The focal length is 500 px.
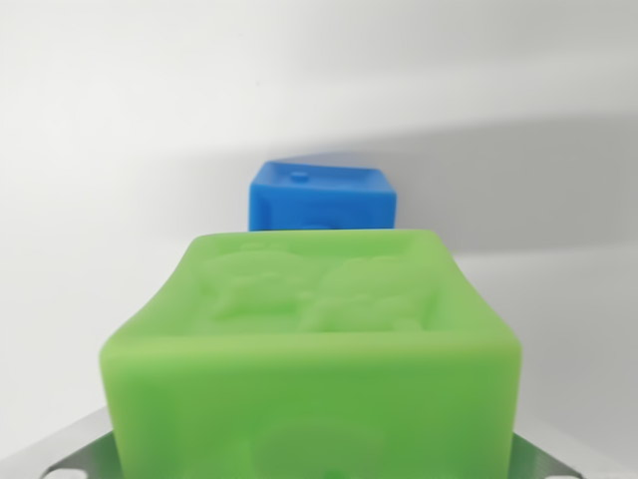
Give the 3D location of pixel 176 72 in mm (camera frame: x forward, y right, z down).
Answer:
(219, -65, -73)

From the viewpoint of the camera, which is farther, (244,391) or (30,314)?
(30,314)

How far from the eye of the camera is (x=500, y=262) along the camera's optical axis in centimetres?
24.4

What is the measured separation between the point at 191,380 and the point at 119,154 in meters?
0.186

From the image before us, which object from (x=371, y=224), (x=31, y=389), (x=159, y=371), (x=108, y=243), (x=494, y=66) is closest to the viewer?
(x=159, y=371)

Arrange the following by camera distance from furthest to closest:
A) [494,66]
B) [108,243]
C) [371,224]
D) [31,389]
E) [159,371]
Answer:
[31,389], [108,243], [494,66], [371,224], [159,371]

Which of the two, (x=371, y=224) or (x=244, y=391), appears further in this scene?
(x=371, y=224)

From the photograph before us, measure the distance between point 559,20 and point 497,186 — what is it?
72 mm

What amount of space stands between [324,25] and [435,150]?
0.072 meters

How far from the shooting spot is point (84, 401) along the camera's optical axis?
26.6cm

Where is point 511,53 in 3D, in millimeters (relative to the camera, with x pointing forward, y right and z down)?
(217, 79, -80)

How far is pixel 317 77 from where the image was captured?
21.9cm

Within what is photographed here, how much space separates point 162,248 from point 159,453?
0.178 meters

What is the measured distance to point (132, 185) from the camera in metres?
0.233

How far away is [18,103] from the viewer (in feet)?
0.731

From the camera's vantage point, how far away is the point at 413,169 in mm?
231

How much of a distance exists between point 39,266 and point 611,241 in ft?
0.898

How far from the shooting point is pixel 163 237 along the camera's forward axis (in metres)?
0.240

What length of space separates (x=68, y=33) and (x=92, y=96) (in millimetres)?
26

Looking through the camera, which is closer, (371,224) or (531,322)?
(371,224)

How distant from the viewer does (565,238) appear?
240 millimetres

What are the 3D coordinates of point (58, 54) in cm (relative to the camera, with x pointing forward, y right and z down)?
(21.7, -11.5, -8.0)

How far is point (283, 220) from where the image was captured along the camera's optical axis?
0.607 ft
